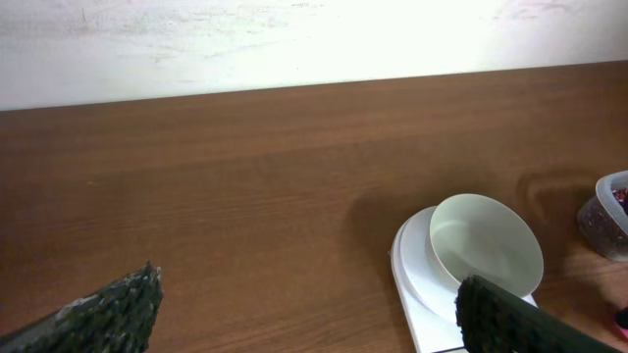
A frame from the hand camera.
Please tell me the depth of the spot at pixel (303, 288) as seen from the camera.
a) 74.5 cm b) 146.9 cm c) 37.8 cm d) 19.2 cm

c

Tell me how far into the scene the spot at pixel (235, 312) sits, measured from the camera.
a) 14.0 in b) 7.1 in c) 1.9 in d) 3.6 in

a

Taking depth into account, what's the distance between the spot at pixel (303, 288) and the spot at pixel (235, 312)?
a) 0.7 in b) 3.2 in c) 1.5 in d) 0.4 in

b

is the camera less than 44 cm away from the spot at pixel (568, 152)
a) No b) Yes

a

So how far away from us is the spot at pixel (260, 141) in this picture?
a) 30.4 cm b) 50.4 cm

b

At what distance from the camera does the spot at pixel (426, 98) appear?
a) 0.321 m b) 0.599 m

b

